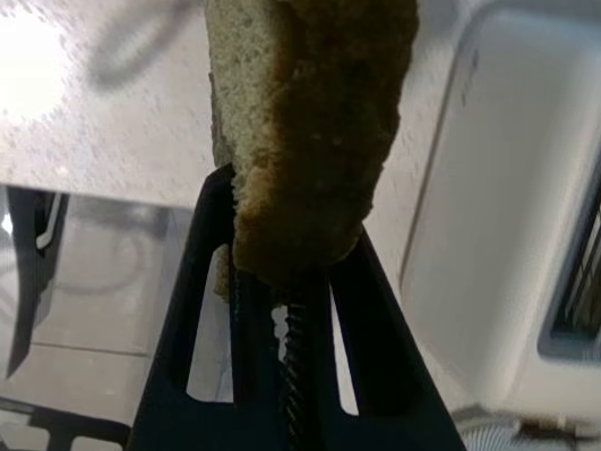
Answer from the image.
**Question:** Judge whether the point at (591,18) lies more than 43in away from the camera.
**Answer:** no

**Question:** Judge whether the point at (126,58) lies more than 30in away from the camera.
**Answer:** no

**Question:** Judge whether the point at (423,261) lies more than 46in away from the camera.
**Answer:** no

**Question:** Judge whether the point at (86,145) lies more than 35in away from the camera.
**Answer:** no

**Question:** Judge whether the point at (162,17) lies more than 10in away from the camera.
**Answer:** yes

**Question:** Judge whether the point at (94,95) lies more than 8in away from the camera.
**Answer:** yes

